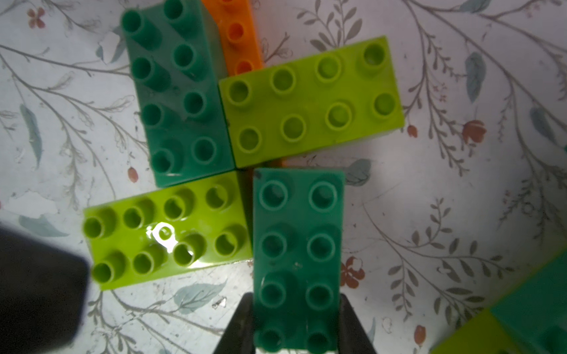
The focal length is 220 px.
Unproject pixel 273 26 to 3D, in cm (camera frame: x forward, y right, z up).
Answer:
(12.2, -0.5, 7.6)

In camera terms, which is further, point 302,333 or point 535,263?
point 535,263

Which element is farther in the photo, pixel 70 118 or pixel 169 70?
pixel 70 118

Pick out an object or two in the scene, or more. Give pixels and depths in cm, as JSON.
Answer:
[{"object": "orange brick", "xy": [236, 31], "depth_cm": 10.4}, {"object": "dark green brick", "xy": [178, 89], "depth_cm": 8.9}]

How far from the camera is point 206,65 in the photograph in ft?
0.29

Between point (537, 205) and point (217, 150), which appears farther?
point (537, 205)

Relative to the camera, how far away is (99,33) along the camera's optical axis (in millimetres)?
134

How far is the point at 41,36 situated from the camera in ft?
0.45

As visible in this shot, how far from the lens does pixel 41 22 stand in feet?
0.45

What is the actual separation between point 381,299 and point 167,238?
109 millimetres

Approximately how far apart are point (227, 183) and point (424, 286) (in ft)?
0.37

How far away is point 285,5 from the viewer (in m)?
0.12

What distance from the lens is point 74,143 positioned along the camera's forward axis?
0.447ft

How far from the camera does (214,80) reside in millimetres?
88

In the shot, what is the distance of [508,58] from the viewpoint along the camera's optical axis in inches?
4.28

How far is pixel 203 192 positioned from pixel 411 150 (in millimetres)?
103

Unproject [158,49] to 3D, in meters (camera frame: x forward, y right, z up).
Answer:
(0.090, -0.048, 0.046)

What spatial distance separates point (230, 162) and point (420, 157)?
3.79 inches
